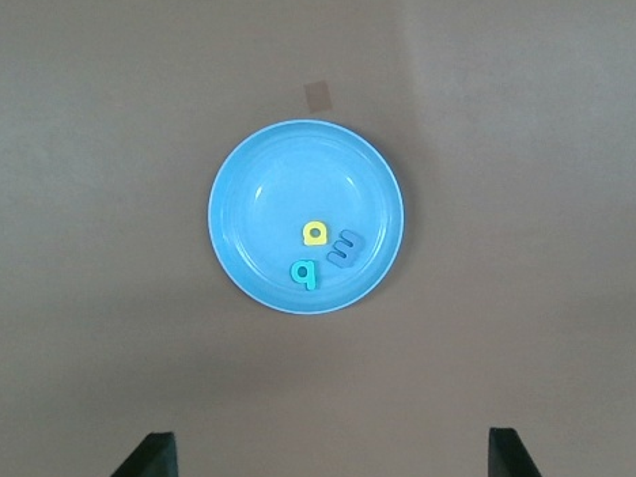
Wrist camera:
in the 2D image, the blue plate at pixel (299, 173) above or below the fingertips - above
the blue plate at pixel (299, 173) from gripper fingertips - 40.9 centimeters
